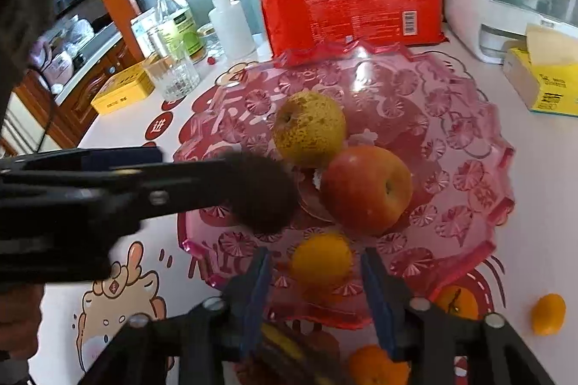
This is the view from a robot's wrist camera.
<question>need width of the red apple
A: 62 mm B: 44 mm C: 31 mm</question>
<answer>A</answer>
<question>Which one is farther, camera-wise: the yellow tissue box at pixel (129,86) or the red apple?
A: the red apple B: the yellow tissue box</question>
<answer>B</answer>
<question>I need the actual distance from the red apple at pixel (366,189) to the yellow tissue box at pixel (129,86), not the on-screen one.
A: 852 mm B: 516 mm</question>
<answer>B</answer>
